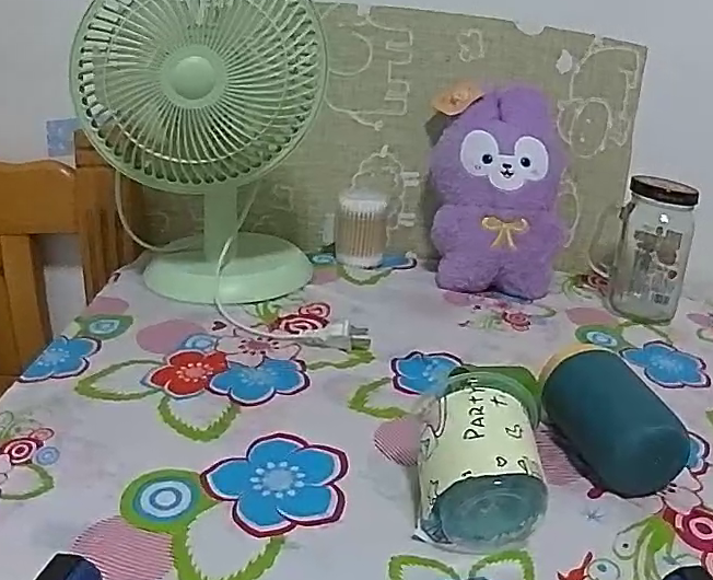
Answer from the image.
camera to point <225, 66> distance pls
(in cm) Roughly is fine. 52 cm
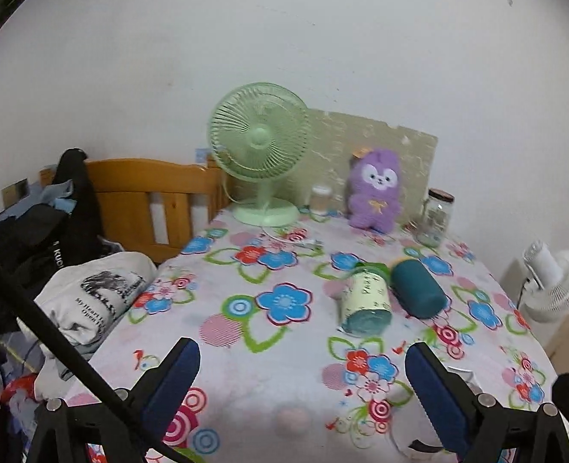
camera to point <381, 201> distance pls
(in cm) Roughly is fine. 63 cm
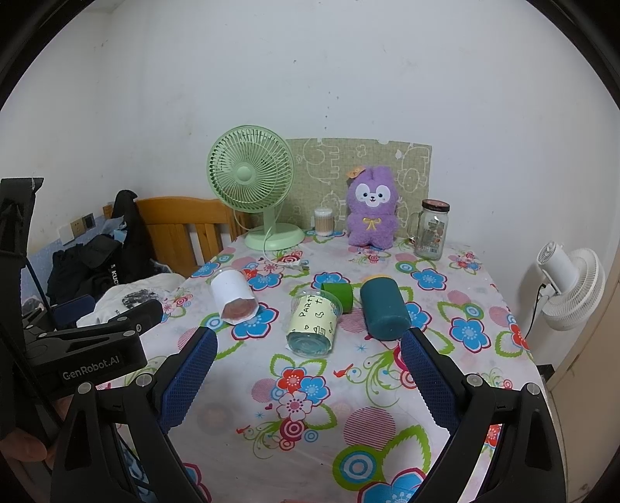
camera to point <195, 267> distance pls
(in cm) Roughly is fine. 96 cm
